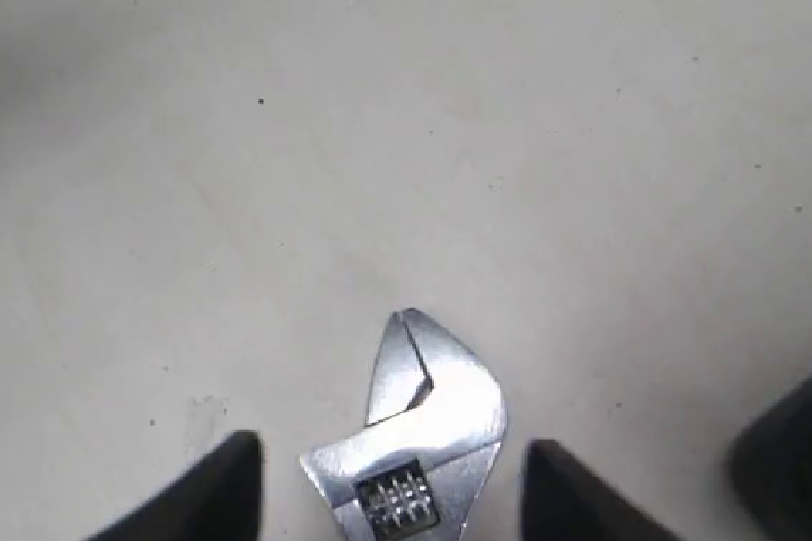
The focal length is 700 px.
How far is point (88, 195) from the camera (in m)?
0.20
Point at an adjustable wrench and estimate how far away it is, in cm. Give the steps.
Location: (413, 470)
Opposite edges: (307, 475), (467, 514)
Size in pixels = sqrt((467 - 307)^2 + (514 - 475)^2) = 165 px
Physical size ≈ 4.0 cm
Distance from the camera = focal length * physical size / size in pixels = 700 * 4.0 / 165 = 17.0 cm
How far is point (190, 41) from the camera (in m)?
0.21
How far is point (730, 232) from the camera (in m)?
0.19
